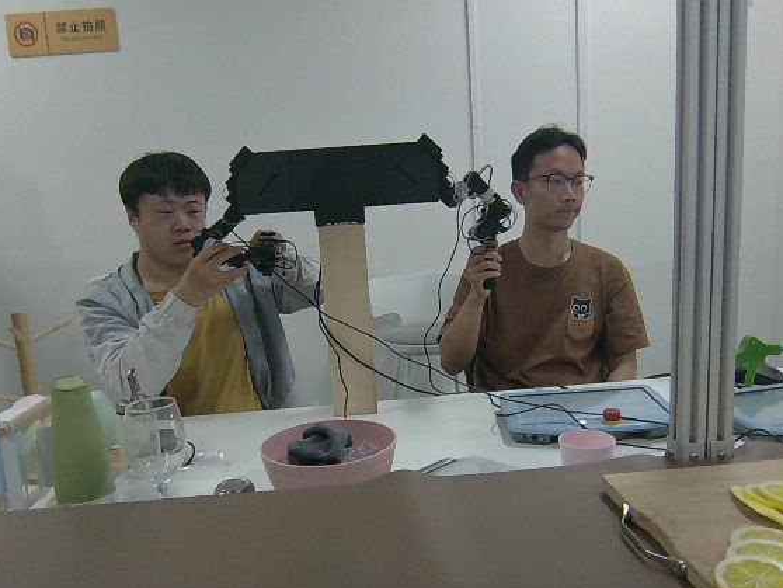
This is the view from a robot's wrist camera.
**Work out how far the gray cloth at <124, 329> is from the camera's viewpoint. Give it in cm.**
139.6 cm

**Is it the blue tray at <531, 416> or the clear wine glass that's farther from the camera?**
the blue tray

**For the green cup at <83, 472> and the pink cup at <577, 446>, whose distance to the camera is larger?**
the pink cup

